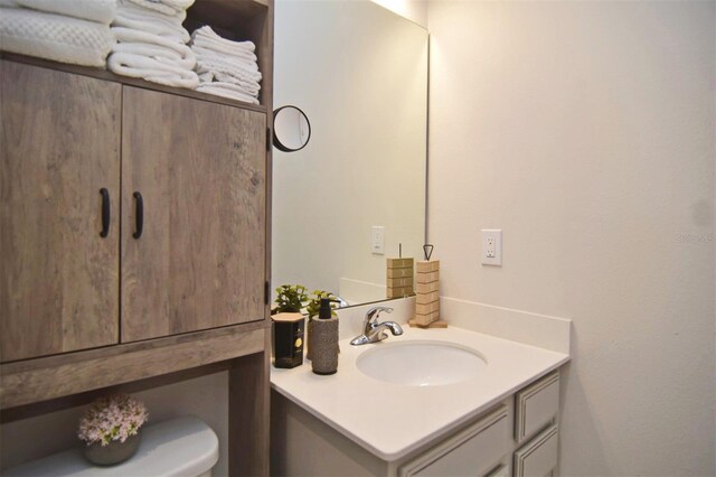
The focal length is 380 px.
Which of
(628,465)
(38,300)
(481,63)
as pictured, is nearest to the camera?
(38,300)

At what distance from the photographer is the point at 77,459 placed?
2.72ft

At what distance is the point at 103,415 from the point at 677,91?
1.64m

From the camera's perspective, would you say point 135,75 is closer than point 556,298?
Yes

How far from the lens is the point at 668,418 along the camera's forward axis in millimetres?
1063

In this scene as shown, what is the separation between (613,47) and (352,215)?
3.27 ft

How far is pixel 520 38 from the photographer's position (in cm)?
136

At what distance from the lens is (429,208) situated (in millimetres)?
1675

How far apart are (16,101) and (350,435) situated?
865 mm

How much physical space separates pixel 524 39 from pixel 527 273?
0.83 m

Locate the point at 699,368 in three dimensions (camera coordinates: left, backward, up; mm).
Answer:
(-919, -1018, -351)

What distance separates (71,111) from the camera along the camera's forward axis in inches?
27.4

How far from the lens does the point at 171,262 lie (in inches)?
32.2

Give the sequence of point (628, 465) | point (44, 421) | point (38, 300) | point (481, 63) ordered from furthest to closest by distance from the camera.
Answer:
point (481, 63)
point (628, 465)
point (44, 421)
point (38, 300)

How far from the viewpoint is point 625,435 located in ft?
3.73

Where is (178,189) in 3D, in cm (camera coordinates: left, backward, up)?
(39, -82, 11)

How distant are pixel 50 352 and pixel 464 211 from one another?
1.34 metres

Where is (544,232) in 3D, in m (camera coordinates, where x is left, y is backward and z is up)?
(-0.64, -1.30, 0.02)

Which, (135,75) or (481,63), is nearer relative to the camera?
(135,75)

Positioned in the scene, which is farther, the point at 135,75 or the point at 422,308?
the point at 422,308

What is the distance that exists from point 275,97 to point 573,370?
1323 mm

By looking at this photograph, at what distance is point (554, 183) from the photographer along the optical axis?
1272mm

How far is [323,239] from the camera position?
1.39 meters
